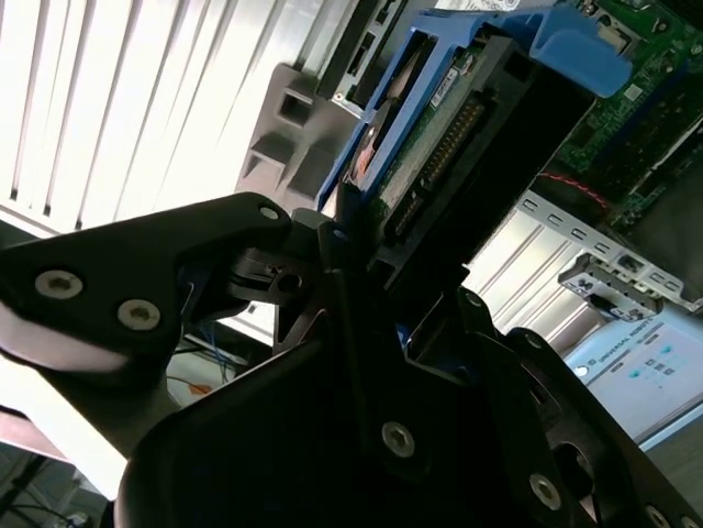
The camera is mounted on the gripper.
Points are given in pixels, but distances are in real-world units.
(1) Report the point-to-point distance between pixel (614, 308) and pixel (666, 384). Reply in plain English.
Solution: Pixel (666, 384) lies at a distance from pixel (614, 308) of about 269 mm.
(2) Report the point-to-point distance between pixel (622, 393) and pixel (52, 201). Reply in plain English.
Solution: Pixel (52, 201) lies at a distance from pixel (622, 393) of about 769 mm.
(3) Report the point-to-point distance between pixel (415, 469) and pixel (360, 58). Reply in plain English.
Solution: Pixel (360, 58) lies at a distance from pixel (415, 469) of about 255 mm.
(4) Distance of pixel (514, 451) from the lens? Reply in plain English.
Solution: The z-distance from the camera to pixel (514, 451) is 75 mm.
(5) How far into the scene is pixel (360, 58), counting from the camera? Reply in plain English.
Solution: Pixel (360, 58) is at a depth of 267 mm.
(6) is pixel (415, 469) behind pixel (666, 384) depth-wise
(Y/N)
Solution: N
